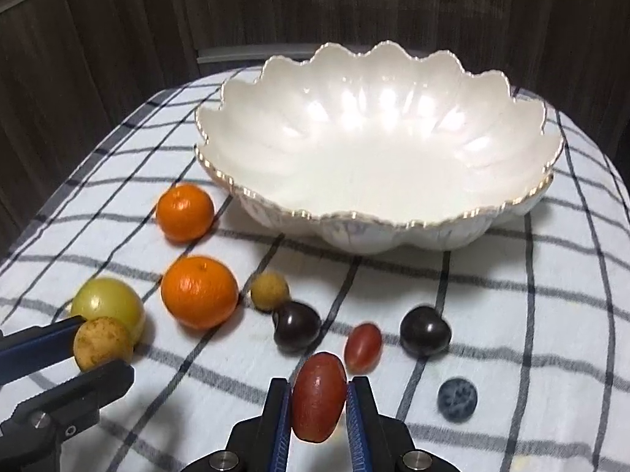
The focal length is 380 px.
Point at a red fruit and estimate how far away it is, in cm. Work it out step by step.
Position in the image: (318, 391)
Edge pixels: (306, 440), (330, 353)
Span in pixels = √((330 − 306)² + (440 − 353)²) = 90 px
Physical span ≈ 2.9 cm
Distance from the camera = focal length × physical span / span in pixels = 380 × 2.9 / 90 = 12.2 cm
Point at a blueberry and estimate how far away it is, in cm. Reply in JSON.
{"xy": [458, 394], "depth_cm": 17.2}
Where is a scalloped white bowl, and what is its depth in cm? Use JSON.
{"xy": [382, 148], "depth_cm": 32.0}
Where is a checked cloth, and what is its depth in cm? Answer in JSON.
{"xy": [563, 339], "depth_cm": 19.4}
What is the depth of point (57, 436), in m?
0.096
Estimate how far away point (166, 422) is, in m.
0.186
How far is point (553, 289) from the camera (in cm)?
21.7
